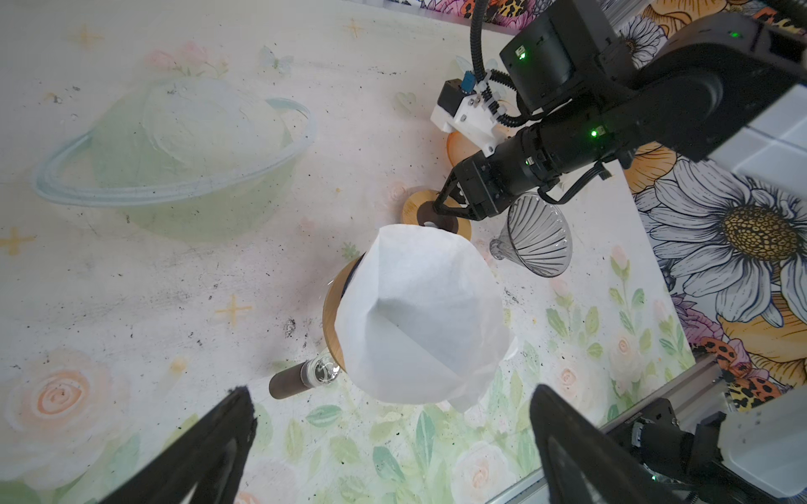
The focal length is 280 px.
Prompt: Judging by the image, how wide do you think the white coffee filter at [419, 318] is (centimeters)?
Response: Approximately 10.5 cm.

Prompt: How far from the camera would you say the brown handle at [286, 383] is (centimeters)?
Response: The depth is 24.2 cm.

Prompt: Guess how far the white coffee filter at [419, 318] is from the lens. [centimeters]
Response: Close to 22.3 cm.

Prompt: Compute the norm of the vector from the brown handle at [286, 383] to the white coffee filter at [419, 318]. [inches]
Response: I'd say 5.0 in.

